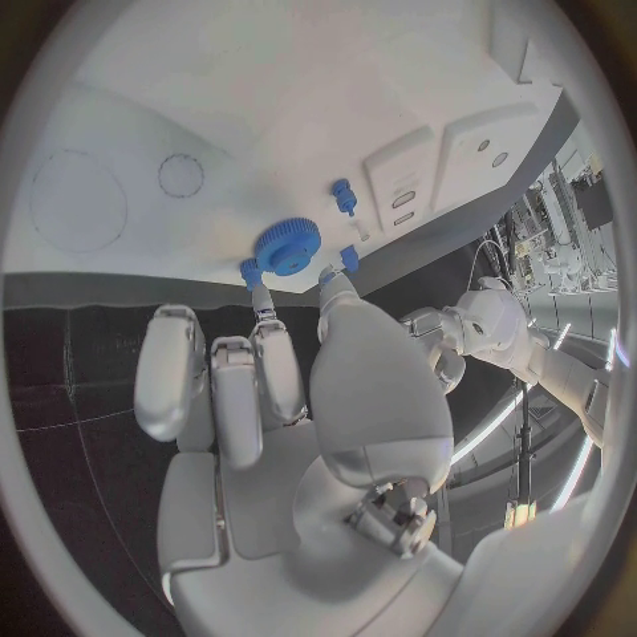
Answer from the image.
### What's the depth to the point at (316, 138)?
Approximately 7.8 centimeters.

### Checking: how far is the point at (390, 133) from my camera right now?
Its depth is about 8.2 centimeters.

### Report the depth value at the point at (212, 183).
Estimated at 7.8 centimeters.

